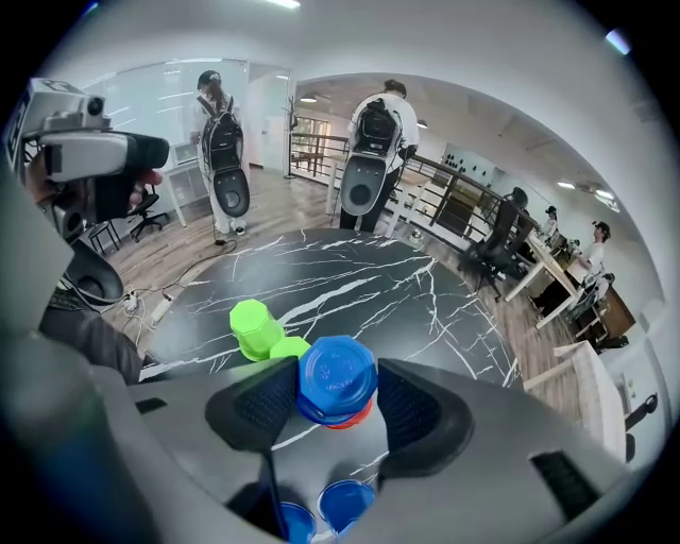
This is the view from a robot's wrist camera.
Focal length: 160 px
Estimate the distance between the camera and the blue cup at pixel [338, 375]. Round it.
Roughly 0.1 metres

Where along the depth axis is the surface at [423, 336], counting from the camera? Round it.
Roughly 0.3 metres

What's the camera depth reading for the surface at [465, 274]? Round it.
Roughly 1.7 metres

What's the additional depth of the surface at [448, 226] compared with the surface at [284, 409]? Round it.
Roughly 2.1 metres

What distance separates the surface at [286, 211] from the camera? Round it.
Roughly 2.0 metres

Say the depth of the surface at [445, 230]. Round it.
Roughly 2.2 metres

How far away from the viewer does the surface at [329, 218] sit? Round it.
Roughly 2.0 metres

